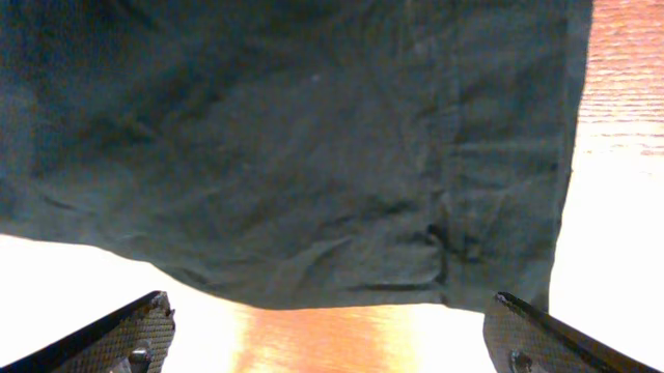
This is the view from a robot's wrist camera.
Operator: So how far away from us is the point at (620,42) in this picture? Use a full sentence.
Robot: The depth at the point at (620,42) is 144 millimetres.
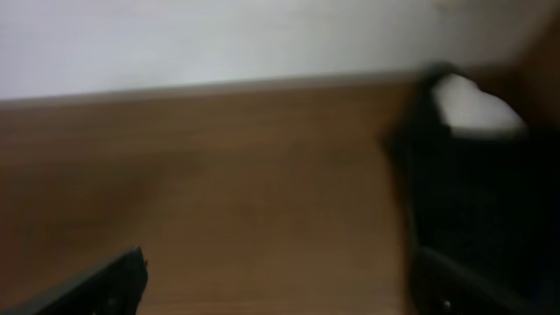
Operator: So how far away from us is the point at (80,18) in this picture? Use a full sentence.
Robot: The depth at the point at (80,18) is 414 millimetres.
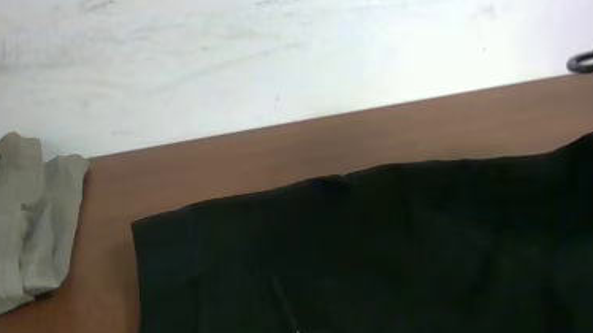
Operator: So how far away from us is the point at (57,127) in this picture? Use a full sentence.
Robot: The depth at the point at (57,127) is 573 millimetres.
